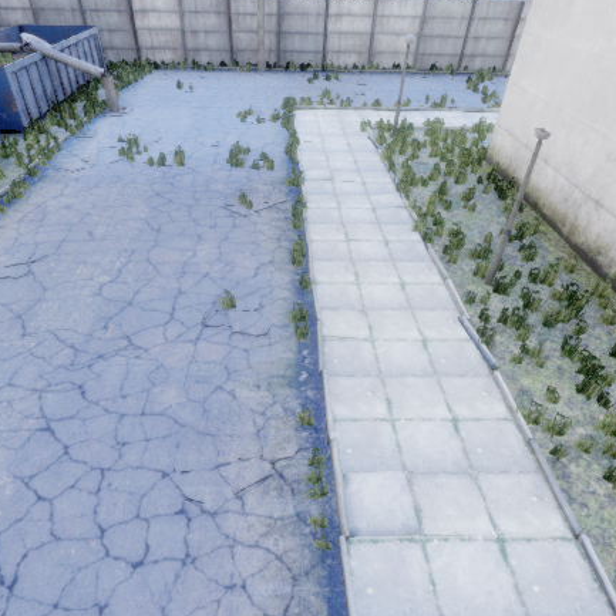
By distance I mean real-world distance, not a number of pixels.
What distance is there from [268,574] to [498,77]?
32662 millimetres

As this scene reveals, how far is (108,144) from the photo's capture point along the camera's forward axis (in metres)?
17.5

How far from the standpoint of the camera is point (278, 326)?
30.0ft

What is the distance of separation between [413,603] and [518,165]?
45.6 feet

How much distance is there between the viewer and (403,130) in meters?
19.3

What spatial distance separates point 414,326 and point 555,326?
283 cm

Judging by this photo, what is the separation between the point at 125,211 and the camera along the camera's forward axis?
13.0 m

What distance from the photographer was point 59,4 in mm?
27616

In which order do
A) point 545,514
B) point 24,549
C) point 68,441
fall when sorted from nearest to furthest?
1. point 24,549
2. point 545,514
3. point 68,441

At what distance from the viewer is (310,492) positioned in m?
6.17

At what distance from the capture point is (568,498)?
6.36 m

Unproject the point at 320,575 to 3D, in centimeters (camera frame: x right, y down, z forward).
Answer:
(15, 326, 528)

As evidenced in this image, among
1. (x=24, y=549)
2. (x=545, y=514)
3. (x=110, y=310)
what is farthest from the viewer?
(x=110, y=310)

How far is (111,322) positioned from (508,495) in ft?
25.1

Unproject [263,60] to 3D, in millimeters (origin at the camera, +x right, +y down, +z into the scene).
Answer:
(-2772, -14873, 28970)

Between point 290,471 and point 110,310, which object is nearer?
point 290,471

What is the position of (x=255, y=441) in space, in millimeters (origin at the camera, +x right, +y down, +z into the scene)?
(-817, 2072, 6794)

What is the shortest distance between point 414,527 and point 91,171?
14.8 metres

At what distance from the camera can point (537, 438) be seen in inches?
283

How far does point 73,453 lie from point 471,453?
19.7ft

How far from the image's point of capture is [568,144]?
12742 mm

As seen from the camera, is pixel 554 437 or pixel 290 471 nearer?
pixel 290 471

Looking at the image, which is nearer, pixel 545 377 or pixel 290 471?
pixel 290 471
